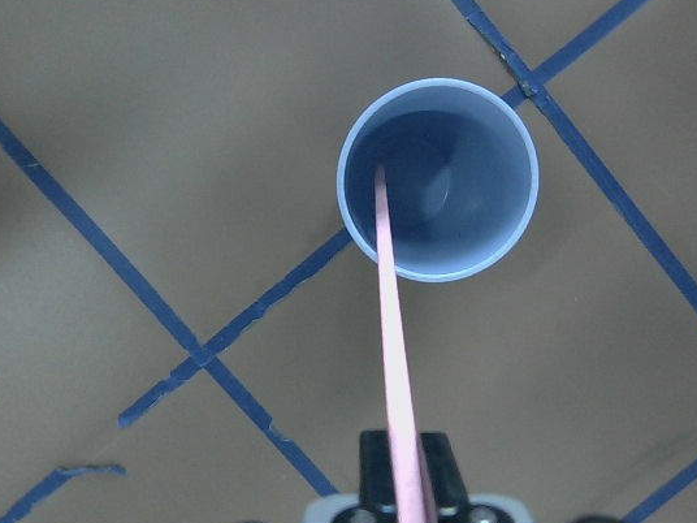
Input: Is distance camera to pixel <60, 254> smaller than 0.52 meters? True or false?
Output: true
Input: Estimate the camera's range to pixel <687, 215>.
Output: ~0.340 meters
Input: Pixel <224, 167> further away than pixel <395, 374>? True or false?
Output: true
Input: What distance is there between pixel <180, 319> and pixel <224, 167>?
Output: ~0.091 meters
